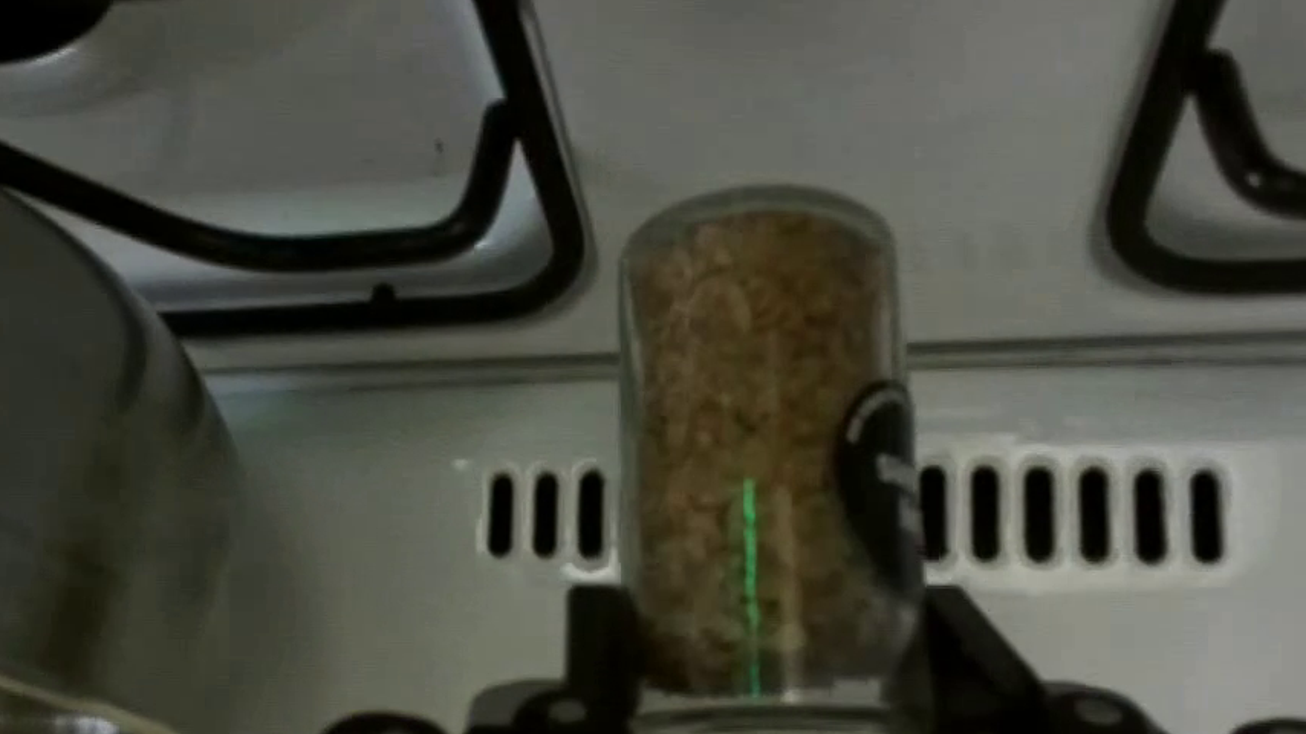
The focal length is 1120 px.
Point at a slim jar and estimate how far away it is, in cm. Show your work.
Location: (768, 513)
Endpoints: (628, 471), (912, 467)
Size in pixels = √((912 − 628)² + (471 − 467)²) = 284 px
Actual size ≈ 4.0 cm
Distance from the camera = focal length × actual size / size in pixels = 1120 × 4.0 / 284 = 15.8 cm
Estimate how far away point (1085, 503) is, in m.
0.236
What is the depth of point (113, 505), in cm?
16.3
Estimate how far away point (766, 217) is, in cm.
16.8
